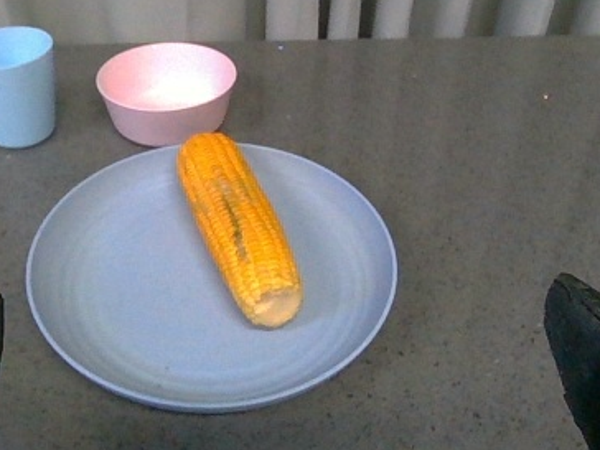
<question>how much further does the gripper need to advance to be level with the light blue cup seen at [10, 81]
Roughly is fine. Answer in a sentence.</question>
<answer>Moving straight along its axis, the tool tip reaches the level of the light blue cup seen at [10, 81] after 38 centimetres.</answer>
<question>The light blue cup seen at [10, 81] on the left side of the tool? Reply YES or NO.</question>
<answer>YES</answer>
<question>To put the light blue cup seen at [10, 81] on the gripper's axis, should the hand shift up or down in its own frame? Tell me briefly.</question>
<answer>Move the gripper down.</answer>
